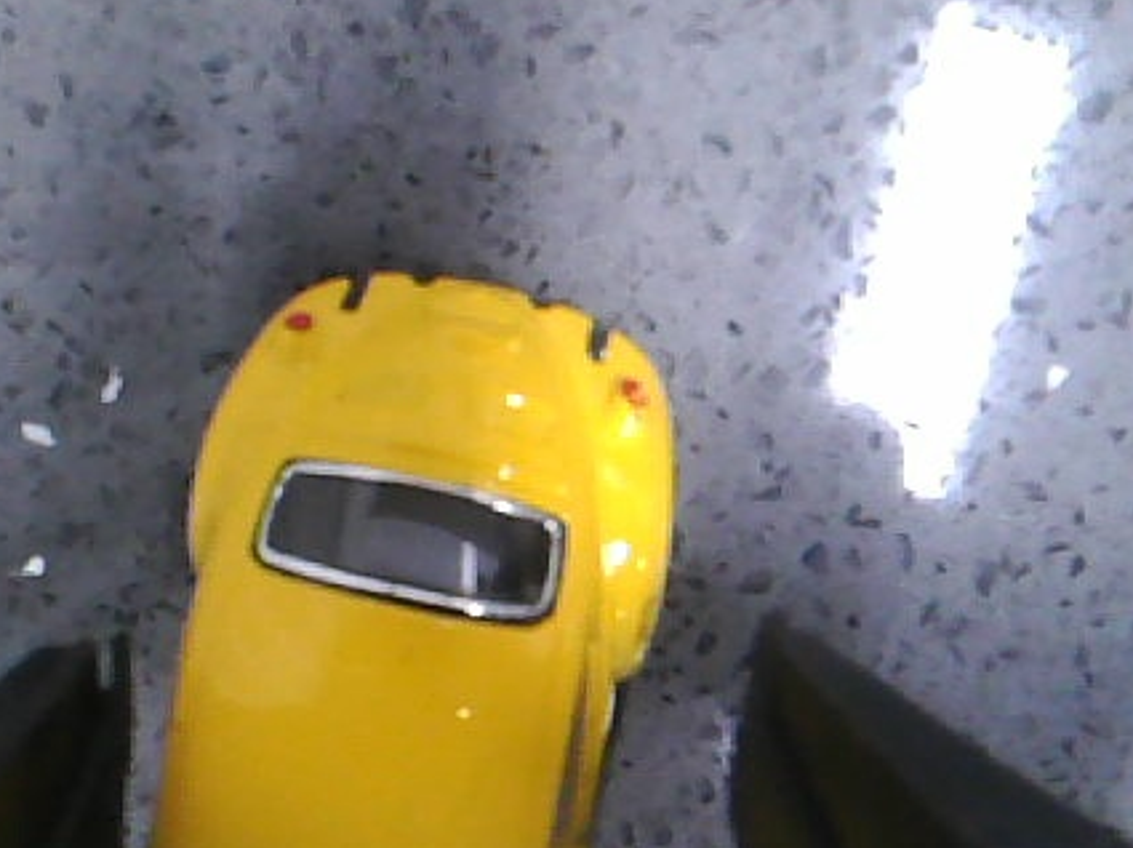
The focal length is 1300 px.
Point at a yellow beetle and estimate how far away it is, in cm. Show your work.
Position in the image: (433, 508)
Edge pixels: (182, 682), (600, 753)
Size in the image = sqrt((600 - 182)^2 + (753 - 682)^2) = 424 px
Real size: about 3.7 cm
Distance = focal length * real size / size in the image = 1300 * 3.7 / 424 = 11.3 cm
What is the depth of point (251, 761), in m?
0.108
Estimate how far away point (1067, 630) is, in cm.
13.5
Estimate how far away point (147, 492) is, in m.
0.148
